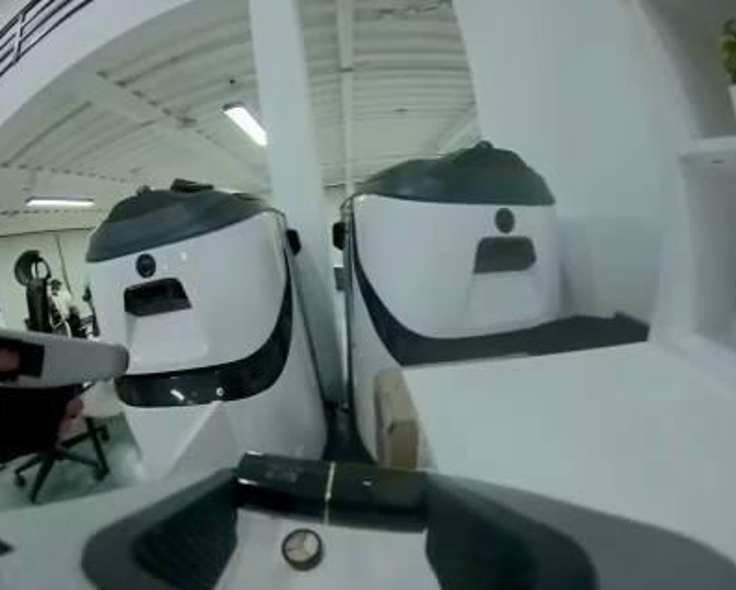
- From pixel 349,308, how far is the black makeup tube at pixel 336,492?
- 33 inches.
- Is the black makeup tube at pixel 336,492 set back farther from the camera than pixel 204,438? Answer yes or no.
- No.
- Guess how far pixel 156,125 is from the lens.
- 89 inches.
